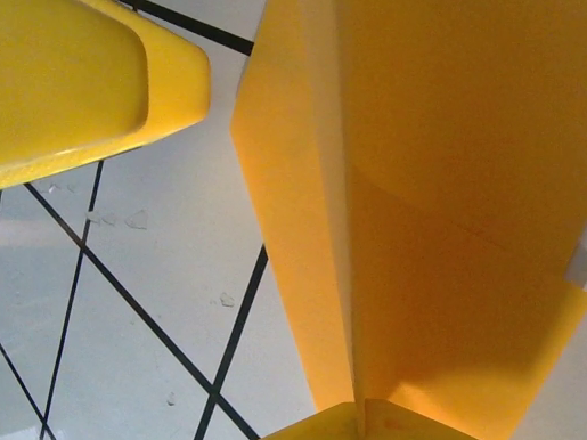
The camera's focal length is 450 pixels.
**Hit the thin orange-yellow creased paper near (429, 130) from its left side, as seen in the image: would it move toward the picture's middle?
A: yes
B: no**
B

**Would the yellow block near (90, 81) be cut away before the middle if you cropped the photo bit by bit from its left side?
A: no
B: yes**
B

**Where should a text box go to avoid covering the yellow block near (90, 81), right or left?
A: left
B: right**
B

